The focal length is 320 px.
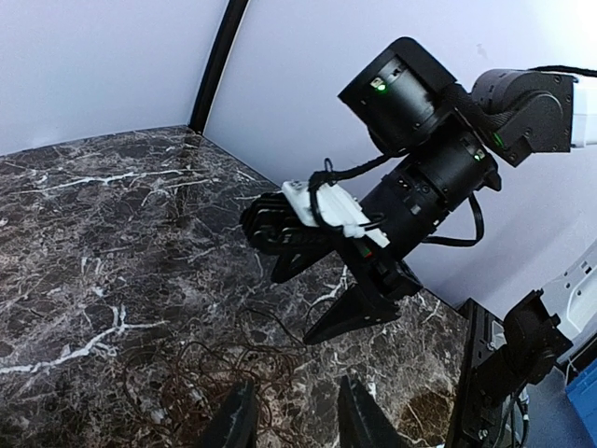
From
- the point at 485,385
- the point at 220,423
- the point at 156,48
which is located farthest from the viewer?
the point at 156,48

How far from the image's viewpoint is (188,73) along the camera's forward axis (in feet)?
2.104

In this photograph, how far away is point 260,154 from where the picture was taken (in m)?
0.695

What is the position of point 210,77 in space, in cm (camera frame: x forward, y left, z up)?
(68.0, 18.8, 34.4)

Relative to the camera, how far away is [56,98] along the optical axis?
41.6cm

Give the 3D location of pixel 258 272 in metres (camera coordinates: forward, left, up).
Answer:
(0.393, 0.040, -0.058)

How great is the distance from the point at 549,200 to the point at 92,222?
687 mm

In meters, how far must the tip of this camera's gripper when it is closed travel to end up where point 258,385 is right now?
0.200

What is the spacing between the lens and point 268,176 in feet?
2.300

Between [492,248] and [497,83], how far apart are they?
0.408 metres

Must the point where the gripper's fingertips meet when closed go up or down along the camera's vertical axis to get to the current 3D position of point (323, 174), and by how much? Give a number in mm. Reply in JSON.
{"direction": "up", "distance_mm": 87}

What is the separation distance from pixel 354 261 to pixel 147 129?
1.818 ft

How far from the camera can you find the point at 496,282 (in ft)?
1.656

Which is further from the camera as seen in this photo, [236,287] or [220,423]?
[236,287]

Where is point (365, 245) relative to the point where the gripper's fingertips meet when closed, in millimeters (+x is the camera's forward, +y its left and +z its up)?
(124, -49, 40)

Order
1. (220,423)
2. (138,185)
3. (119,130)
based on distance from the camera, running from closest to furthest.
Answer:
(220,423)
(138,185)
(119,130)

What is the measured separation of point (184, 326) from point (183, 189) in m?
0.245

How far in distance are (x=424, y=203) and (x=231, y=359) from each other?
216 millimetres

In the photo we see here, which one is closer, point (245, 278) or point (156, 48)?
point (245, 278)

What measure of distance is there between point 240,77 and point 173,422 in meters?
0.667

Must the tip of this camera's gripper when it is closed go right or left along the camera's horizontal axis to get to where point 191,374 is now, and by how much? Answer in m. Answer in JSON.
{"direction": "left", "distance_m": 0.089}

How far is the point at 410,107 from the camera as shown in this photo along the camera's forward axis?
193mm

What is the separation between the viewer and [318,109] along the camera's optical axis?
59.4 cm

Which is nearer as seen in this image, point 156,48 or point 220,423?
point 220,423

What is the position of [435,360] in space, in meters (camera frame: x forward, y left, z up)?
(0.371, -0.192, -0.180)

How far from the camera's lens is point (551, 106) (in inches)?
5.91

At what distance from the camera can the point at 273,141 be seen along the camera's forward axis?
66.7 cm
